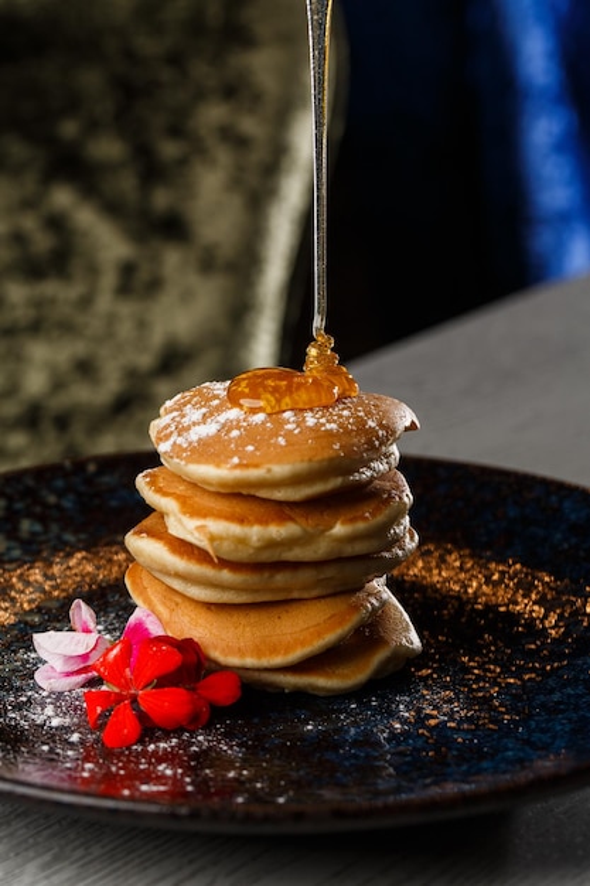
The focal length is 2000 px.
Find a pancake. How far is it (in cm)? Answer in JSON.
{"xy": [252, 578], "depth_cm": 57.4}
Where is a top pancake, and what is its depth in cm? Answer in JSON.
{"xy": [278, 442], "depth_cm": 56.8}
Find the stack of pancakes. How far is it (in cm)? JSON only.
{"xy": [278, 538], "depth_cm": 56.7}
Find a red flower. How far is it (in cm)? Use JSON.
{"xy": [154, 688], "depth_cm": 56.0}
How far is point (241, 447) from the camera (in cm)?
56.9
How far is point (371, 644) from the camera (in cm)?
58.3
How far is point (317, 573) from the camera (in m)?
0.579
